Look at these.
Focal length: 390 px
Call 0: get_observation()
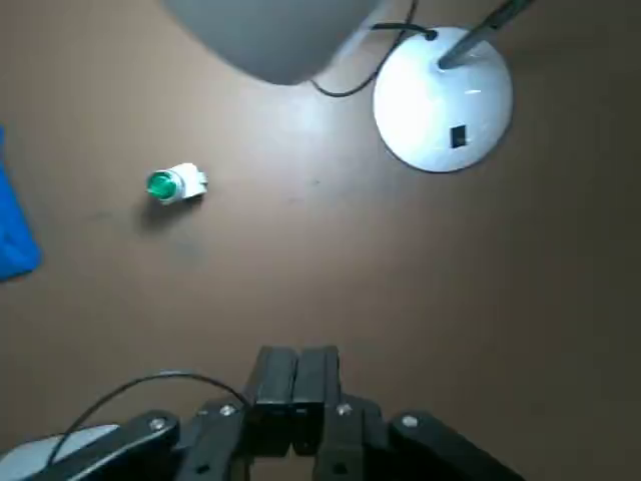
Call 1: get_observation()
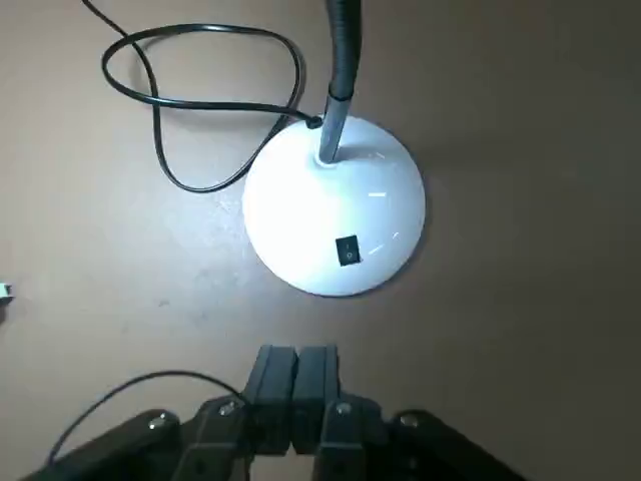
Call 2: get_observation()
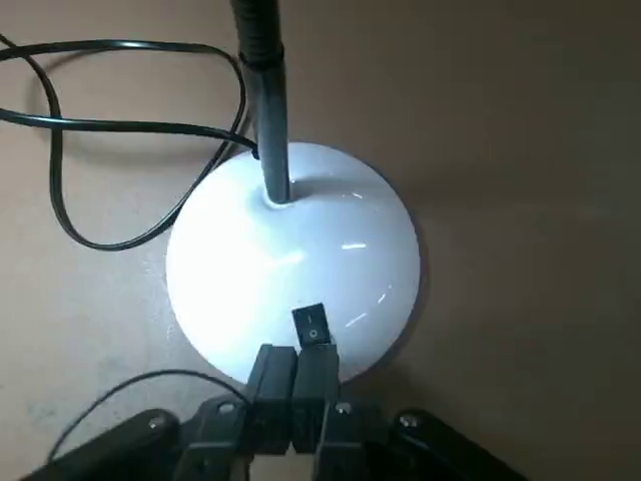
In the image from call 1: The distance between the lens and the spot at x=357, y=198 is twenty-nine centimetres.
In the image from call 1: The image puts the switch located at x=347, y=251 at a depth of twenty-nine centimetres.
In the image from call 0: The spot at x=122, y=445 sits nine centimetres from the camera.
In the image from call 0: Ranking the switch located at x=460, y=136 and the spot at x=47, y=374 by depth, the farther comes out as the spot at x=47, y=374.
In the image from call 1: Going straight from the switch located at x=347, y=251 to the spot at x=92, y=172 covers twenty-one centimetres.
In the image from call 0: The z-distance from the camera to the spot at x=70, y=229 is forty-one centimetres.
